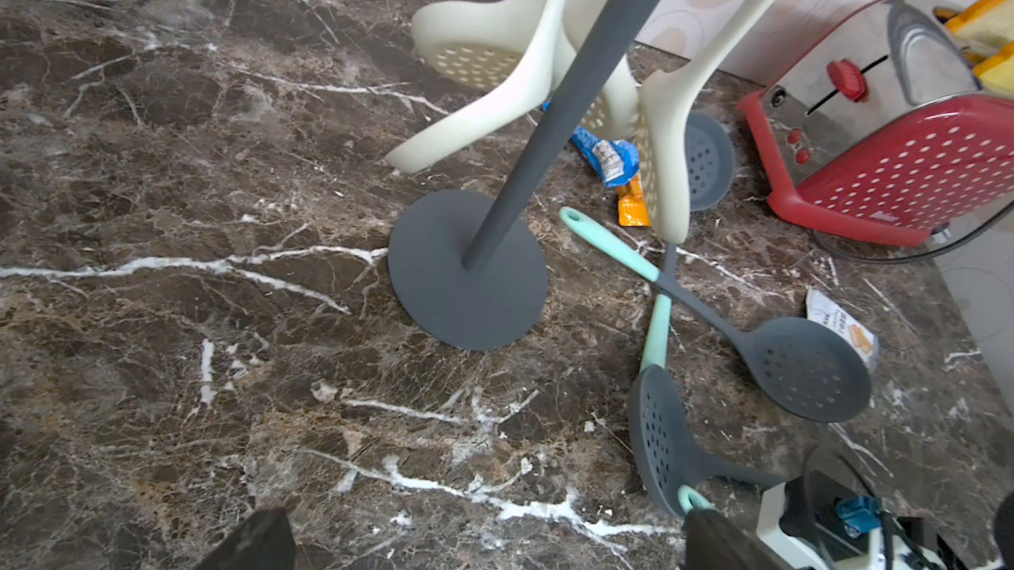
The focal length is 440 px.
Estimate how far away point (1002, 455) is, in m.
0.504
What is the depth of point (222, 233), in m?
0.315
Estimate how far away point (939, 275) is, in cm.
62.2
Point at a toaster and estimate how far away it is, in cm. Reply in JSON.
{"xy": [893, 146], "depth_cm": 43.4}
